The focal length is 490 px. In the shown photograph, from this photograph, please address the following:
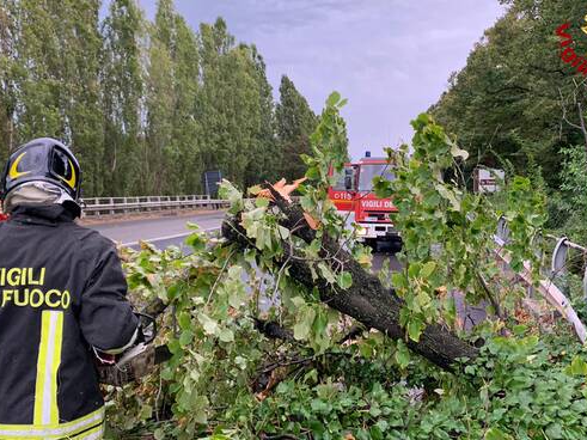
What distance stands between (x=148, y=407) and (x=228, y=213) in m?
1.09

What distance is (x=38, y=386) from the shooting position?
1.71m

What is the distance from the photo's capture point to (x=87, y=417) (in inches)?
70.7

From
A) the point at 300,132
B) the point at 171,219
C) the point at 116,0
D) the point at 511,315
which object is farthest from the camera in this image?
the point at 300,132

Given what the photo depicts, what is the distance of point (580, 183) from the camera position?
8650 millimetres

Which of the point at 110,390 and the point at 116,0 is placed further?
the point at 116,0

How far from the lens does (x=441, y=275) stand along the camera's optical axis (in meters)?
2.68

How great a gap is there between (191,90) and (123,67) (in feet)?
27.5

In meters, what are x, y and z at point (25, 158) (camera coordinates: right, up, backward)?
(-0.97, 0.22, -1.87)

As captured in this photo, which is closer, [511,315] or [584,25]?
[511,315]

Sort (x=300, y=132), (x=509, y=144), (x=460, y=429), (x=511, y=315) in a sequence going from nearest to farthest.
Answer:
(x=460, y=429) → (x=511, y=315) → (x=509, y=144) → (x=300, y=132)

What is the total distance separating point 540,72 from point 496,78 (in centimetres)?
273

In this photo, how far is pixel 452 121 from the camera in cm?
2596

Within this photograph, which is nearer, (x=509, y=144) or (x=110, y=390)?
(x=110, y=390)

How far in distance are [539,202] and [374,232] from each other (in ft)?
33.1

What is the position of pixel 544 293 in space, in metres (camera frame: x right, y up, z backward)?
(1.77, -0.52, -3.37)

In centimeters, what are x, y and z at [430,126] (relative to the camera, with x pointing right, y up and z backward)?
(67, 45, -235)

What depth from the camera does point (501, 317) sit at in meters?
2.98

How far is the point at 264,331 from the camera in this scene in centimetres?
273

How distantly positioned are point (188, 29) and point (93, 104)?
16.4 m

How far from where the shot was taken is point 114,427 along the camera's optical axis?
7.96ft

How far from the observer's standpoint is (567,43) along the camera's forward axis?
12771 millimetres

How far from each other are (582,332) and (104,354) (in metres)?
2.66
